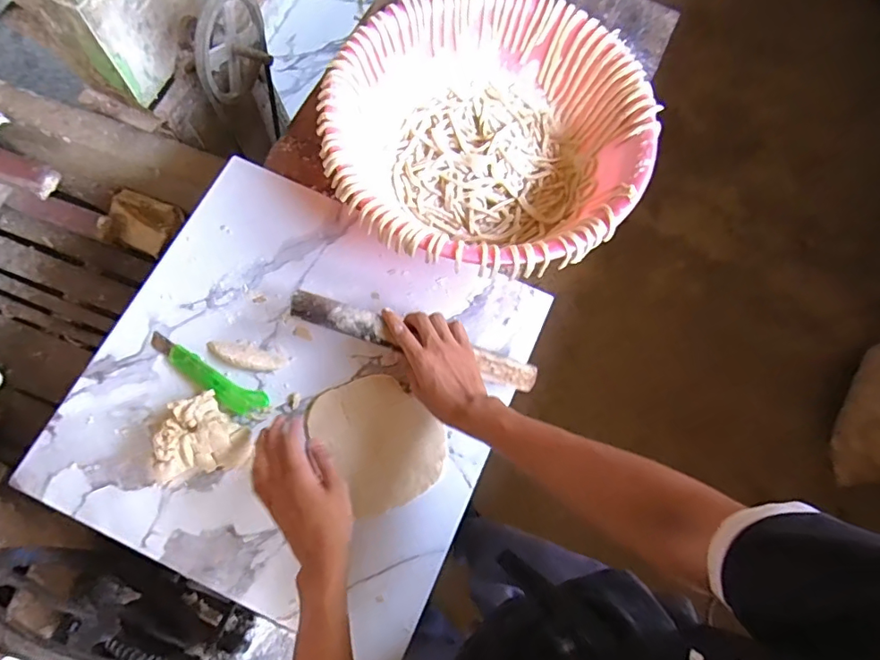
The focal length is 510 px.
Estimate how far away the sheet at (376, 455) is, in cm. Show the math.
Edges: (343, 383), (410, 501)
True size ≈ 16.6 cm
Apparent size = sqrt((410 - 343)^2 + (501 - 383)^2) = 136 px
Depth = focal length * true size / apparent size = 510 * 16.6 / 136 = 62.2 cm
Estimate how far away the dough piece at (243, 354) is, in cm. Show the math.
Edges: (207, 348), (288, 362)
True size ≈ 10.4 cm
Apparent size = sqrt((288 - 207)^2 + (362 - 348)^2) = 82 px
Depth = focal length * true size / apparent size = 510 * 10.4 / 82 = 64.7 cm
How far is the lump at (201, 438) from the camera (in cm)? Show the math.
Edges: (151, 439), (252, 439)
True size ≈ 11.8 cm
Apparent size = 252 - 151 = 101 px
Depth = focal length * true size / apparent size = 510 * 11.8 / 101 = 59.6 cm
